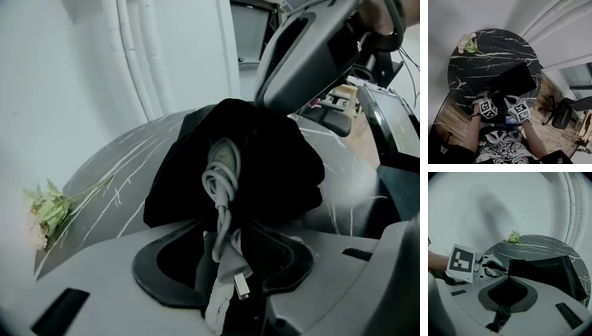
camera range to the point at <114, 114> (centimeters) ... 66
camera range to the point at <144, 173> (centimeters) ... 22
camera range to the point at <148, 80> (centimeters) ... 53
